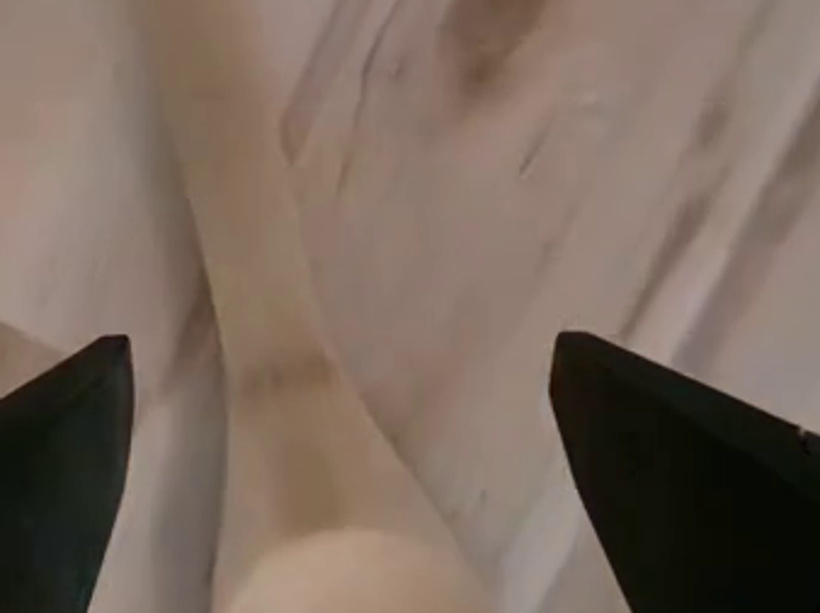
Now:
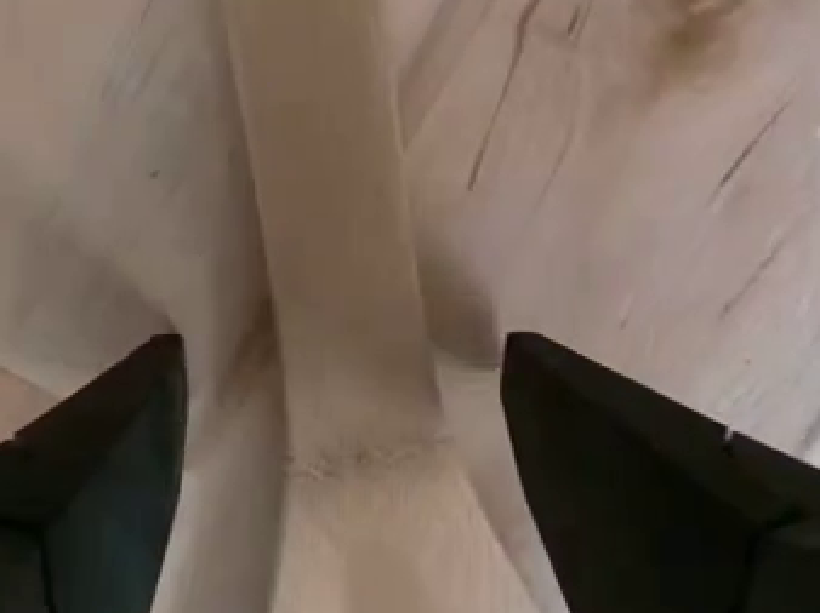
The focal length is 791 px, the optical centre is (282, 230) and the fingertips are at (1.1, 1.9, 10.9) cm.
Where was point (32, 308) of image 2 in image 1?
[49, 294]
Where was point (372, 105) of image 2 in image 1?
[265, 135]
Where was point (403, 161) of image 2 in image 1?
[292, 173]
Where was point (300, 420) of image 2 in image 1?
[233, 359]
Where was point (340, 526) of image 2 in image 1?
[265, 431]
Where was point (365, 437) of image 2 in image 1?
[279, 366]
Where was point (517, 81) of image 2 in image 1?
[366, 109]
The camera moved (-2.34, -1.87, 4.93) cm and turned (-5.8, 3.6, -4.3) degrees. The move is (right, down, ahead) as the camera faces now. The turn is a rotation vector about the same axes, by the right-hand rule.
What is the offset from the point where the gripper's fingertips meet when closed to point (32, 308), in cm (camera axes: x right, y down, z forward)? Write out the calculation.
In image 1: (49, 294)
Lens distortion: small
With the camera's turn undone = (49, 294) rotated by (5.8, -3.6, 4.3) degrees = (-7, 194)
Parallax in y = 194 - 308 = -114 px
Pixels from centre = 194 - 230 = -36 px
Depth = (focal length × move down - pixels from centre × move ahead) / parallax = (791 × (-1.87) - (-36) × 4.93) / (-114) = (-1479.17 - (-177.48)) / (-114) = -1301.69 / (-114) = 11.4 cm
Right of the camera = (x - centre x) × depth / focal length = (32 - 282) × 11.4 / 791 = -3.6 cm
Down from the camera = (y - centre y) × depth / focal length = (308 - 230) × 11.4 / 791 = 1.1 cm
Offset = (right, down, depth) - fingertips = (-3.6, 1.1, 11.4) - (1.1, 1.9, 10.9) = (-4.7, -0.8, 0.5) cm
Is that point where the fingertips would close? maybe
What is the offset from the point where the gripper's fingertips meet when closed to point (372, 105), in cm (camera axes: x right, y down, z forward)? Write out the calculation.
In image 1: (265, 135)
Lens distortion: small
With the camera's turn undone = (265, 135) rotated by (5.8, -3.6, 4.3) degrees = (225, 49)
Parallax in x = 225 - 372 = -147 px
Pixels from centre = 225 - 282 = -57 px
Depth = (focal length × move right - pixels from centre × move ahead) / parallax = (791 × (-2.34) - (-57) × 4.93) / (-147) = (-1850.94 - (-281.01)) / (-147) = -1569.93 / (-147) = 10.7 cm
Right of the camera = (x - centre x) × depth / focal length = (372 - 282) × 10.7 / 791 = 1.2 cm
Down from the camera = (y - centre y) × depth / focal length = (105 - 230) × 10.7 / 791 = -1.7 cm
Offset = (right, down, depth) - fingertips = (1.2, -1.7, 10.7) - (1.1, 1.9, 10.9) = (0.1, -3.6, -0.2) cm
Is that point where the fingertips would close? no
